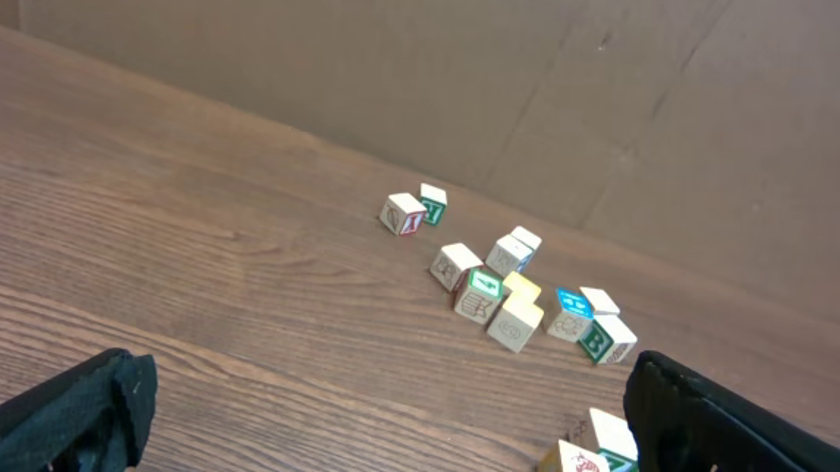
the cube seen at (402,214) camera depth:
46.9 cm
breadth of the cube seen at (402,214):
4.0 cm
